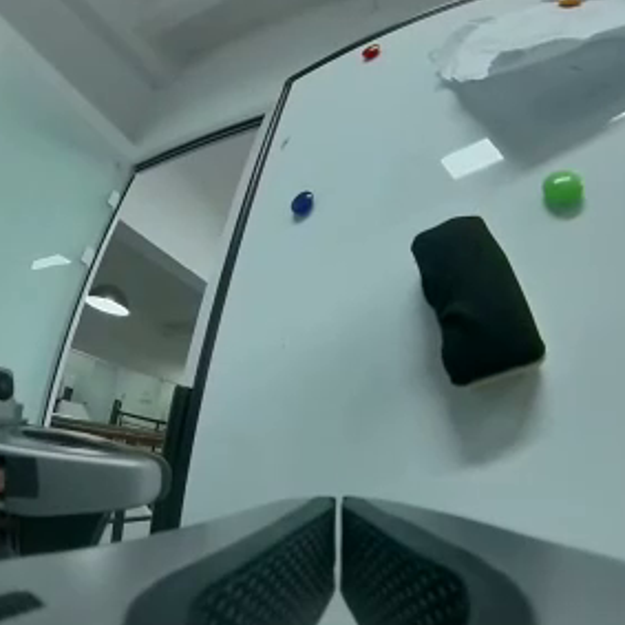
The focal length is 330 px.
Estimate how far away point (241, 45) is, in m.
1.312
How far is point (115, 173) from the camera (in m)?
1.502
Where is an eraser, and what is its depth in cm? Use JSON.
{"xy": [475, 299], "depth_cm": 18.0}
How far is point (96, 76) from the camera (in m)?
1.233
